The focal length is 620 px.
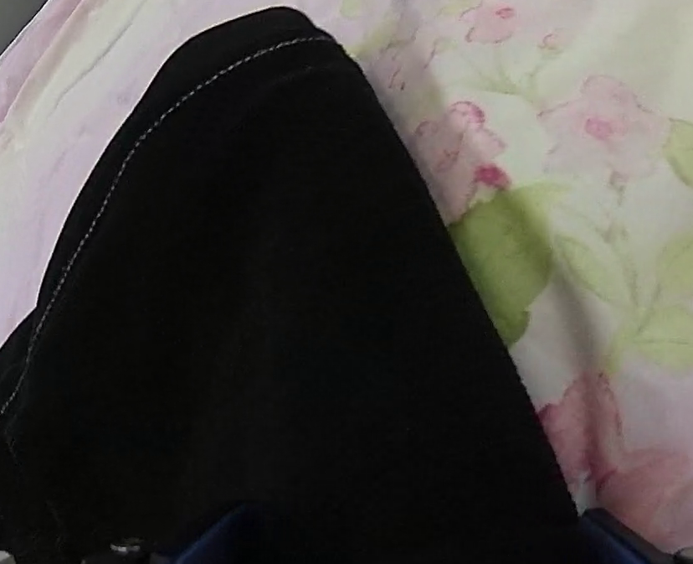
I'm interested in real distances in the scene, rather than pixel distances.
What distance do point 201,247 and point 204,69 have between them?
0.063 meters

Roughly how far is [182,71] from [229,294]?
84mm

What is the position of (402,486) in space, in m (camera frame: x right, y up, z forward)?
(0.011, -0.041, 0.121)

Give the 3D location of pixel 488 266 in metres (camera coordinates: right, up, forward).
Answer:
(0.036, 0.004, 0.156)

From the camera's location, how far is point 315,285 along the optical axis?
156mm

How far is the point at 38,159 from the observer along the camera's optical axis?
0.478 metres

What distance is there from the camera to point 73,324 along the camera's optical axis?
206 mm

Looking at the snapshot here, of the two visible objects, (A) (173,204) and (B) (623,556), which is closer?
(B) (623,556)

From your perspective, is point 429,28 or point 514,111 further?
point 429,28

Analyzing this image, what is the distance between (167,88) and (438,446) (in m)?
0.155

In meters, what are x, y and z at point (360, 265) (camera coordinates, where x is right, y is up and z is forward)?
(0.003, 0.004, 0.158)

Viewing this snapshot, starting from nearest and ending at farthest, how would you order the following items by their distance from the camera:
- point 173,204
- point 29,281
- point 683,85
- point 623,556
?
point 623,556 < point 683,85 < point 173,204 < point 29,281

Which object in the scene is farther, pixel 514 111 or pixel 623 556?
pixel 514 111

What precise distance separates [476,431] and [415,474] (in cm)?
1.5

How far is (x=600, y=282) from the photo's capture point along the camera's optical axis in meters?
0.135

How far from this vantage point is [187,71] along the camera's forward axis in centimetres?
20.6

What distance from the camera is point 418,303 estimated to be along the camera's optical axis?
148 millimetres

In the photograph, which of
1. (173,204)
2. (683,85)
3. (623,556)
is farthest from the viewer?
(173,204)

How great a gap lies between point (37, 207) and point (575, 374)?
1.431 feet

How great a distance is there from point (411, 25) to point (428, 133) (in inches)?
2.40

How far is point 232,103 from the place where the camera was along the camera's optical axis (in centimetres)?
19.5

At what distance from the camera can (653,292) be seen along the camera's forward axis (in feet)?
0.416

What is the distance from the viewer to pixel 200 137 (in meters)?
0.196
